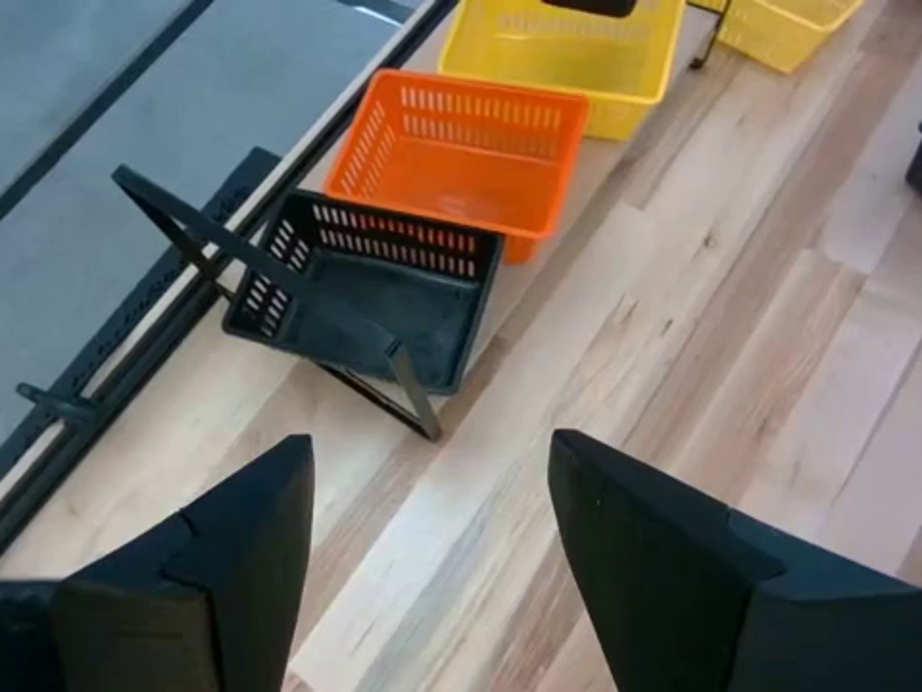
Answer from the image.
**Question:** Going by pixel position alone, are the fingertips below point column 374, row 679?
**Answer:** no

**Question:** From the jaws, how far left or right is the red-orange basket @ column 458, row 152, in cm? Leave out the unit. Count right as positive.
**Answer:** +5.4

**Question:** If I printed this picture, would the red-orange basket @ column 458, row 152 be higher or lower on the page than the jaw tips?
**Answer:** higher

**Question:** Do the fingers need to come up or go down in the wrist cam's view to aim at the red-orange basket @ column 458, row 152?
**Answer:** up

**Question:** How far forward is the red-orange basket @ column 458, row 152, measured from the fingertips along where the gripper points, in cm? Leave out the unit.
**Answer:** 40.7

